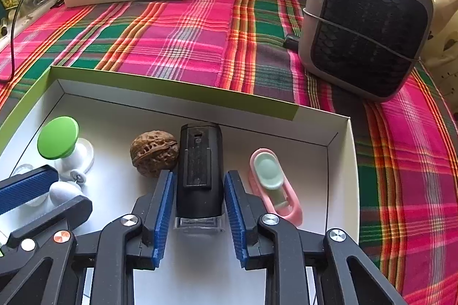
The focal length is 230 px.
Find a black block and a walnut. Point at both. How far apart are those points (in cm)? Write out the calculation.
Black block: pixel (199, 170), depth ≈ 11.6 cm
Walnut: pixel (155, 153), depth ≈ 12.6 cm
Difference across the image ≈ 2.6 cm
Depth difference = 12.6 − 11.6 = 1.0 cm
Total distance = √(difference across the image² + depth difference²) = √(2.6² + 1.0²) = 2.8 cm
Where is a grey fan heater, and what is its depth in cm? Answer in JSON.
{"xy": [367, 22], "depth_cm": 12.7}
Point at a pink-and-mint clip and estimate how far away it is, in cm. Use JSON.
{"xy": [274, 184], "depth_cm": 11.2}
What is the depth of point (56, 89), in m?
0.179
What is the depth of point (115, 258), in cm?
5.8
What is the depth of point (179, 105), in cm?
15.9
